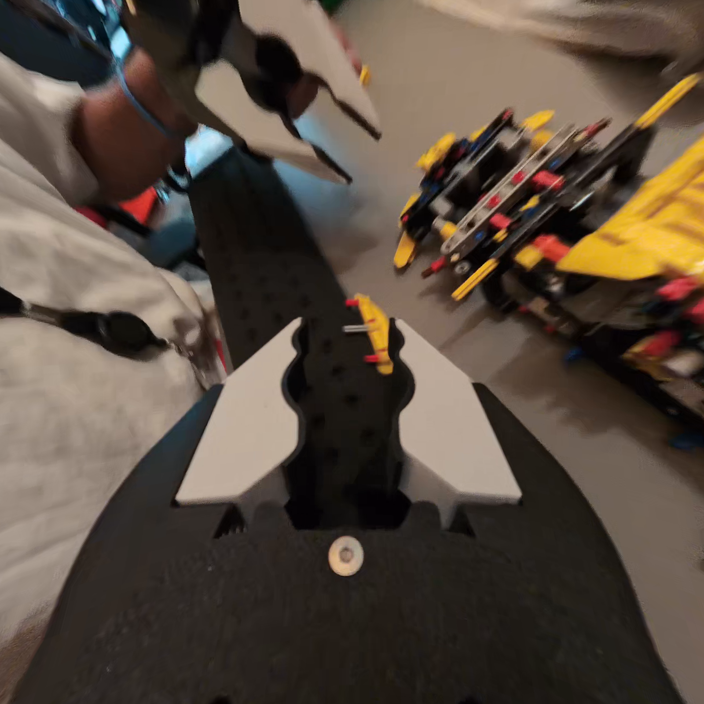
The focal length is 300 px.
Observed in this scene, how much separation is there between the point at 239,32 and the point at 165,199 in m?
2.50

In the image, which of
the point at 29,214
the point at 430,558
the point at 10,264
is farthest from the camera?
the point at 29,214

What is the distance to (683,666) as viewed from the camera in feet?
0.34

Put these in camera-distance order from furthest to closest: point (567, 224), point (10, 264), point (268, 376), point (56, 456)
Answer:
point (10, 264), point (56, 456), point (567, 224), point (268, 376)

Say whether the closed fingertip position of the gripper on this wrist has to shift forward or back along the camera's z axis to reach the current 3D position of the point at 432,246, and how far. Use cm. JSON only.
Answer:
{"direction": "forward", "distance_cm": 4.6}

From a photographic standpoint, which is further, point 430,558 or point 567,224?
point 567,224

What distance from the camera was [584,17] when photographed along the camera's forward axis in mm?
178

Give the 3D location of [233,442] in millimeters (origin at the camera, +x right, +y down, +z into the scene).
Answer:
(-30, 23, 74)

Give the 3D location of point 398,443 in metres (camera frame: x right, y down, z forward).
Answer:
(0.012, 0.023, 0.074)

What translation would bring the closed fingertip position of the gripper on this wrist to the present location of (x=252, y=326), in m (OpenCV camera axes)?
(-0.074, -0.004, 0.071)

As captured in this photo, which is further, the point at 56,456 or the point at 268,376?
the point at 56,456

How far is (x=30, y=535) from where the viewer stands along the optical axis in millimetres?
149

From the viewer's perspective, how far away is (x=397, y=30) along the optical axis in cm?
27.9

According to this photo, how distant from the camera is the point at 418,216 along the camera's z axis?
186 millimetres

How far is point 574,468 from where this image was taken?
5.24 inches

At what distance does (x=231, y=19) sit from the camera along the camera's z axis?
167mm

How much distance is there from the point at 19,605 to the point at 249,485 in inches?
7.07

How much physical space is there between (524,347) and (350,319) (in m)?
0.10

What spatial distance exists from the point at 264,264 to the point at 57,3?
4239mm

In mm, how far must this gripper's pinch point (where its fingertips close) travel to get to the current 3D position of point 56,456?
180

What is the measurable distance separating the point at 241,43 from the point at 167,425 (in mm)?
244

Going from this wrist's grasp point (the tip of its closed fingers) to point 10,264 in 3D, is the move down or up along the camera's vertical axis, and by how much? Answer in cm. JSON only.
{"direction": "up", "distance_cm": 4.3}

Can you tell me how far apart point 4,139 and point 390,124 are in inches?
13.62

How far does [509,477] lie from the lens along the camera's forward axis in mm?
66

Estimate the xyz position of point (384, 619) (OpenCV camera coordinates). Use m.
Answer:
(0.005, 0.039, 0.043)

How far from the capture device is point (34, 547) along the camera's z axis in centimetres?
14.8

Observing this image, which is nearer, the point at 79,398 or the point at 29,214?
the point at 79,398
